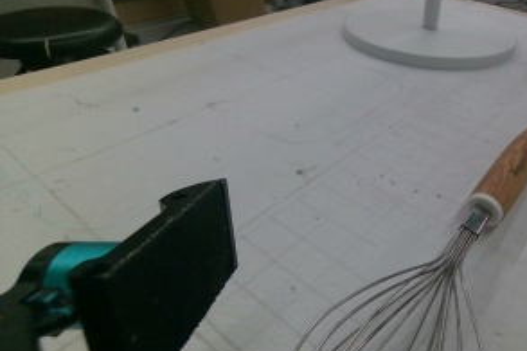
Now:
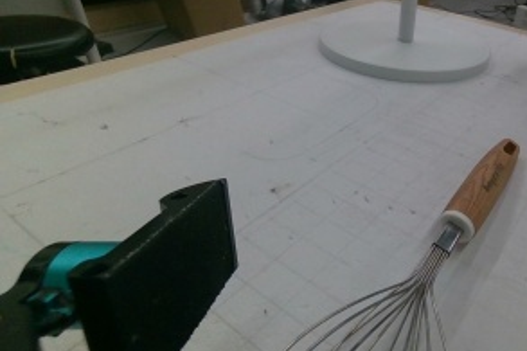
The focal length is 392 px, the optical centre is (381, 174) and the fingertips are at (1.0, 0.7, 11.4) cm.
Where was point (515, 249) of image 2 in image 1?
out of view
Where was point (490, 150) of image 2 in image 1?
[517, 136]
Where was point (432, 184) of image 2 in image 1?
[458, 169]
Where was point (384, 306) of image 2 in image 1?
[412, 285]
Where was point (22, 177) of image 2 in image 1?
[60, 155]
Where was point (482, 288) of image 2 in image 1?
[511, 272]
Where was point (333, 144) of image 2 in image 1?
[358, 129]
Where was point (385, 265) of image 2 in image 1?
[412, 246]
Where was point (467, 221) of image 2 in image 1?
[496, 205]
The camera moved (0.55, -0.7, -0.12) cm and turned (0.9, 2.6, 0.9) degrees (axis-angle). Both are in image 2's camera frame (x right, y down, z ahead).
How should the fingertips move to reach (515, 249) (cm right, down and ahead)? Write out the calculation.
In image 1: out of view, so can't triangulate
Depth ≈ 22.4 cm
Right of the camera = (x − centre x) × depth ÷ focal length = (515 − 381) × 22.4 ÷ 392 = 7.7 cm
Down from the camera = (y − centre y) × depth ÷ focal length = (249 − 174) × 22.4 ÷ 392 = 4.3 cm
Offset = (right, down, depth) − fingertips = (7.7, 4.3, 22.4) − (1.0, 0.7, 11.4) = (6.7, 3.6, 11.0) cm
Between the fingers? no
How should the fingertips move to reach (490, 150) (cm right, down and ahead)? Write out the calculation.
In image 1: (517, 136)
Lens distortion: small
With the camera's turn undone = (517, 136) rotated by (-0.9, -2.6, -0.9) degrees = (497, 141)
Parallax in y = 141 − 150 = -9 px, too small to triangulate
Depth ≈ 28.2 cm
Right of the camera = (x − centre x) × depth ÷ focal length = (490 − 381) × 28.2 ÷ 392 = 7.8 cm
Down from the camera = (y − centre y) × depth ÷ focal length = (150 − 174) × 28.2 ÷ 392 = -1.7 cm
Offset = (right, down, depth) − fingertips = (7.8, -1.7, 28.2) − (1.0, 0.7, 11.4) = (6.8, -2.4, 16.8) cm
Between the fingers? no
